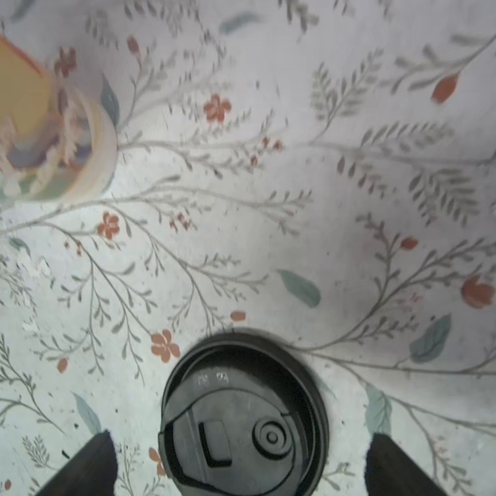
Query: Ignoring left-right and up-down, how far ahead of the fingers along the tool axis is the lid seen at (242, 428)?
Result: 0.045 meters along the approach axis.
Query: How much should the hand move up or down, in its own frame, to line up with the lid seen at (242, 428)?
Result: Go 0.046 meters down.
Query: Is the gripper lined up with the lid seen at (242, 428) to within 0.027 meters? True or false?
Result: False
